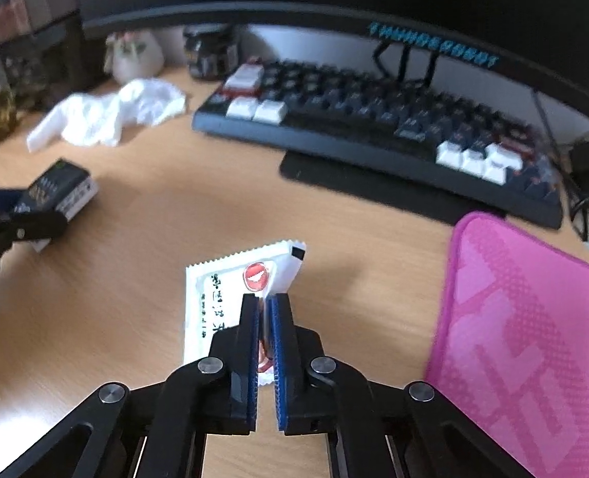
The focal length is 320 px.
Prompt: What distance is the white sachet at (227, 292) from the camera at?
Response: ~13.5 cm.

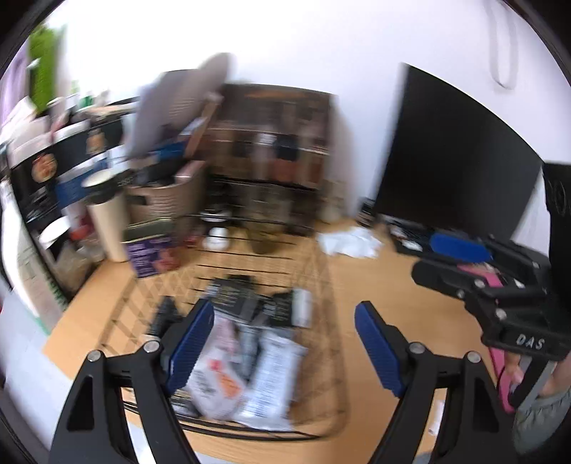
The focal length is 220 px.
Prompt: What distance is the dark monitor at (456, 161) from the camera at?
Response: ~32.6 cm.

